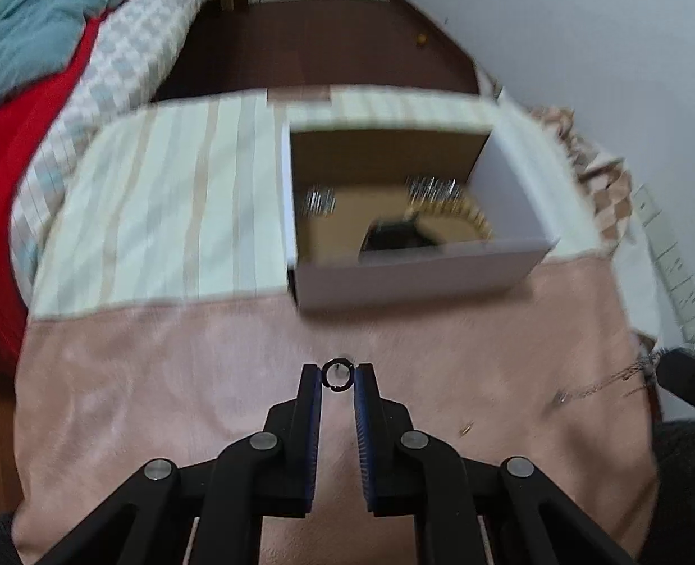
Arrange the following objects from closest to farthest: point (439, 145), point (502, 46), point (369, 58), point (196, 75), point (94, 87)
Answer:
point (439, 145) < point (94, 87) < point (502, 46) < point (196, 75) < point (369, 58)

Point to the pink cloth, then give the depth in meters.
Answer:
[164, 397], 0.204 meters

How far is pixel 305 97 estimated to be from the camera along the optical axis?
14.16 inches

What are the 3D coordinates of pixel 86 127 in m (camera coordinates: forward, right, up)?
(0.313, -0.331, 0.200)

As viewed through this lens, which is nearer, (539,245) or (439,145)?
(539,245)

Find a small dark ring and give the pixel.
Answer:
[335,373]

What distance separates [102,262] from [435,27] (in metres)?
1.88

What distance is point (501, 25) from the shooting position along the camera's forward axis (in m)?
0.95

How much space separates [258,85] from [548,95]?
1.03m

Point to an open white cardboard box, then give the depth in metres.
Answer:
[423,273], 0.216 metres

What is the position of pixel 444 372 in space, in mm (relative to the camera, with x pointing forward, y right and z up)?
(233, 69, -64)

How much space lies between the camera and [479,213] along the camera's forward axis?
29.7 centimetres

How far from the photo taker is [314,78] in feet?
3.76

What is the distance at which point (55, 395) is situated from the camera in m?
0.19

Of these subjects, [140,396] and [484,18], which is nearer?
[140,396]

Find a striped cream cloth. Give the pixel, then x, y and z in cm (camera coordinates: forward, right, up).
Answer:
[175,217], at (26.9, -14.8, 5.7)

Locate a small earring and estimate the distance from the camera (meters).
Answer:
[467,429], 0.215 meters

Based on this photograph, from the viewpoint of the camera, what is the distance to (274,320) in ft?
0.79

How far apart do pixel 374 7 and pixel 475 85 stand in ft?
3.31

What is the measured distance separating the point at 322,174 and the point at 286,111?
0.407 feet

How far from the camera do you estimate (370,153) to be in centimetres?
27.0

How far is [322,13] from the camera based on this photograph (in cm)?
151.3
